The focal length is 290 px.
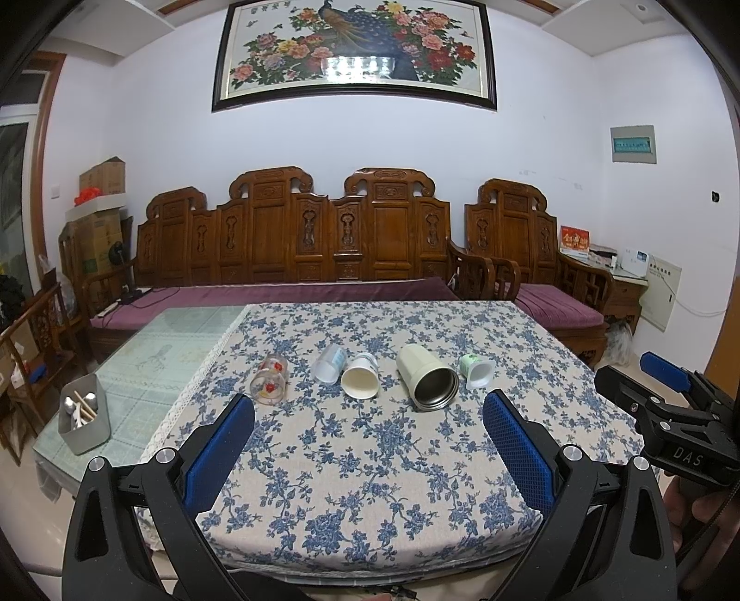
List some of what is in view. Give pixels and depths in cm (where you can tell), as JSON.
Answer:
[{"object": "floral tablecloth", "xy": [370, 463], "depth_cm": 38.4}, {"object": "clear plastic cup", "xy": [329, 363]}, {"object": "small white yogurt cup", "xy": [477, 371], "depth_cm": 54.5}, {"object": "white paper cup", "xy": [361, 376], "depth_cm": 51.8}, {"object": "bare glass tabletop", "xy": [176, 352]}, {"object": "cream steel tumbler", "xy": [428, 383]}]

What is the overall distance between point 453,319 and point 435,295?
0.543m

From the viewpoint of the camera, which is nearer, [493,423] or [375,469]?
[493,423]

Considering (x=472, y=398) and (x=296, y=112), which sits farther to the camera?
(x=296, y=112)

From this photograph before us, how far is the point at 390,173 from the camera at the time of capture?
1499 millimetres

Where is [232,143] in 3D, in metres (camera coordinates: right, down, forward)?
(-0.856, -1.067, 1.387)

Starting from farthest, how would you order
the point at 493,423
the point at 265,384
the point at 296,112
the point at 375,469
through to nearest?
1. the point at 296,112
2. the point at 265,384
3. the point at 375,469
4. the point at 493,423

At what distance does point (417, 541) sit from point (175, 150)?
2237 millimetres

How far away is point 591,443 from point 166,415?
0.814 meters

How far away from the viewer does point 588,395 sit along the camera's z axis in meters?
0.489

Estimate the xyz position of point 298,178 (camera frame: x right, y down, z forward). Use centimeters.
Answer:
(-41.4, -78.8, 148.5)

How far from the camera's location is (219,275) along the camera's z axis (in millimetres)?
1579

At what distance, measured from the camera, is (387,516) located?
301mm

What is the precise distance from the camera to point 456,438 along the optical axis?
0.429m

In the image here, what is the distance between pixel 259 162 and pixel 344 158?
0.518 metres

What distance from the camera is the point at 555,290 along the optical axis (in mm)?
1483

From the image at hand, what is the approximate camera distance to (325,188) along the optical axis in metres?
1.538

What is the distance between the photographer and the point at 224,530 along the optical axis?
25.3 cm
